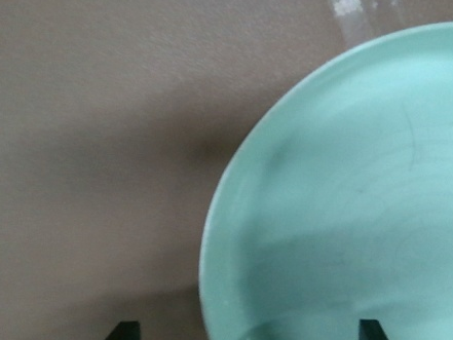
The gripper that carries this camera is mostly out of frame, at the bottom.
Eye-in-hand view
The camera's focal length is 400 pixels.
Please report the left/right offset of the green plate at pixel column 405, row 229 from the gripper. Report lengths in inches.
It's 2.4 inches to the right.
